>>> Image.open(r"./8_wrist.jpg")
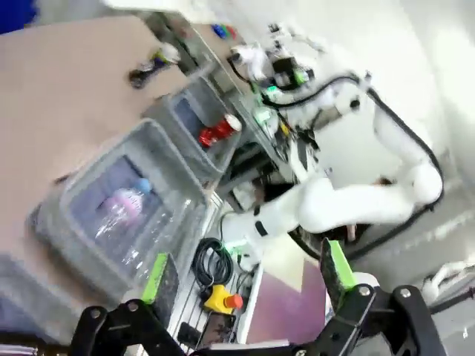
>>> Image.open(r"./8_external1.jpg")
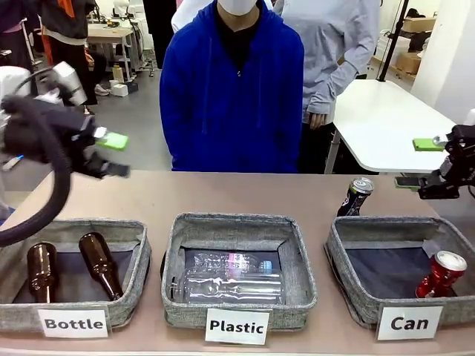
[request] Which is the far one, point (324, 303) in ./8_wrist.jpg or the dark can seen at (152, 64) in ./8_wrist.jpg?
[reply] point (324, 303) in ./8_wrist.jpg
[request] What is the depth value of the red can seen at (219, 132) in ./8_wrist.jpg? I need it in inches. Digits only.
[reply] 29.0
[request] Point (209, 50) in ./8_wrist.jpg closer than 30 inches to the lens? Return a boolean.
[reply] false
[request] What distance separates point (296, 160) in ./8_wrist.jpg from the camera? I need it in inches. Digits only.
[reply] 82.9
